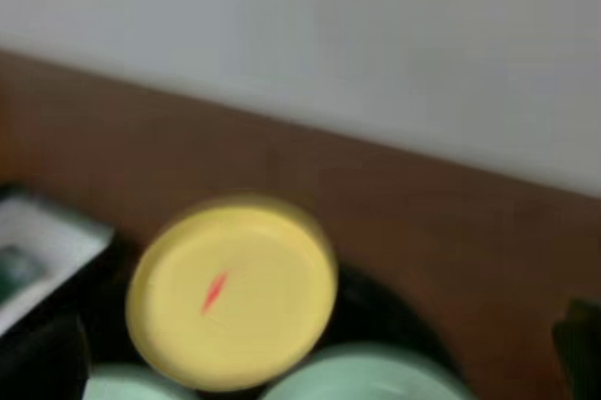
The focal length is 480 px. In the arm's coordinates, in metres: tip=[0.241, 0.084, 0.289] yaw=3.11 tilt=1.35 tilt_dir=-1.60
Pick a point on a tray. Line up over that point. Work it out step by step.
Tray: at (381, 305)
Where the gripper would land: below the picture
Gap right in the picture ~ 0.064 m
Gap up in the picture ~ 0.229 m
Picture right, in the arm's axes = (cos(yaw), sin(yaw)) = (cos(3.11), sin(3.11)) = (-1.000, 0.032)
Picture up, in the arm's axes = (-sin(yaw), cos(yaw)) = (-0.032, -1.000)
Move = gap right * picture right + gap up * picture up = 0.064 * (-1.000, 0.032) + 0.229 * (-0.032, -1.000) = (-0.071, -0.227) m
New position = tip + move = (0.241, 0.084) + (-0.071, -0.227) = (0.170, -0.143) m
Length of the move = sqrt((-0.071)**2 + (-0.227)**2) = 0.238 m
Lined up before moving (within 0.02 m)? 0.238 >= 0.02, so no
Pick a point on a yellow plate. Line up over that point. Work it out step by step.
Yellow plate: at (233, 292)
Where the gripper would land: below the picture
Gap right in the picture ~ -0.074 m
Gap up in the picture ~ 0.233 m
Picture right, in the arm's axes = (cos(yaw), sin(yaw)) = (cos(3.11), sin(3.11)) = (-1.000, 0.032)
Picture up, in the arm's axes = (-sin(yaw), cos(yaw)) = (-0.032, -1.000)
Move = gap right * picture right + gap up * picture up = -0.074 * (-1.000, 0.032) + 0.233 * (-0.032, -1.000) = (0.067, -0.235) m
New position = tip + move = (0.241, 0.084) + (0.067, -0.235) = (0.308, -0.151) m
Length of the move = sqrt(0.067**2 + (-0.235)**2) = 0.244 m
Lined up before moving (within 0.02 m)? 0.244 >= 0.02, so no
